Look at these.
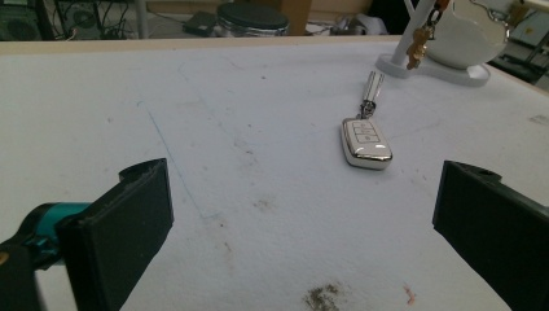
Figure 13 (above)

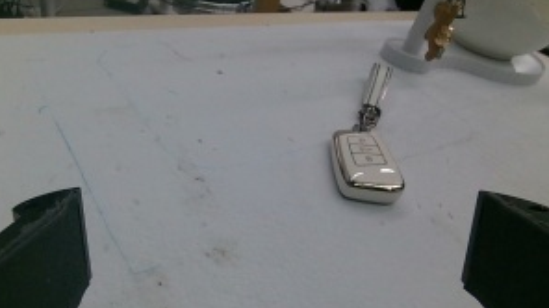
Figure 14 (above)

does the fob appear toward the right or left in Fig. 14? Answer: Right.
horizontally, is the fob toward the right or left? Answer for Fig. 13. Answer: Right.
